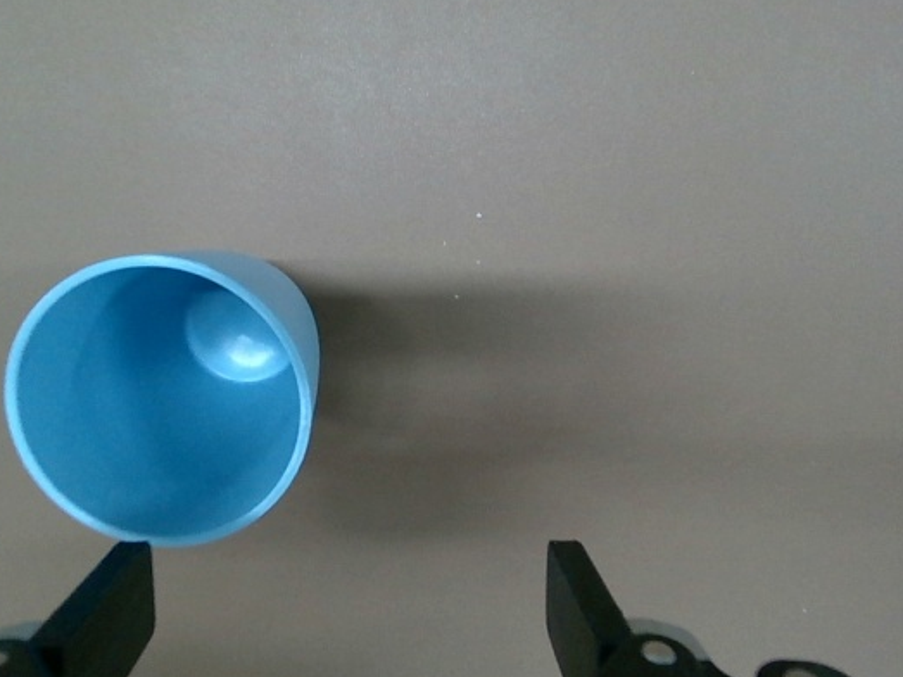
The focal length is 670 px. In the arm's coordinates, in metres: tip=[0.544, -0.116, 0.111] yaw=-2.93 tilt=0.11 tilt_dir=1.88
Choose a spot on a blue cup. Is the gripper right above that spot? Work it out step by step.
Blue cup: at (164, 372)
Going straight down, the gripper lands at: (365, 401)
Offset right in the picture ≈ -0.074 m
Offset up in the picture ≈ 0.020 m
Picture right, in the arm's axes = (cos(yaw), sin(yaw)) = (cos(-2.93), sin(-2.93)) = (-0.978, -0.210)
Picture up, in the arm's axes = (-sin(yaw), cos(yaw)) = (0.210, -0.978)
Move = offset right * picture right + offset up * picture up = -0.074 * (-0.978, -0.210) + 0.020 * (0.210, -0.978) = (0.077, -0.004) m
Target = tip + move = (0.544, -0.116) + (0.077, -0.004) = (0.621, -0.120) m
Length of the move = sqrt(0.077^2 + (-0.004)^2) = 0.077 m
Lined up (within 0.02 m)? 0.077 >= 0.02, so no
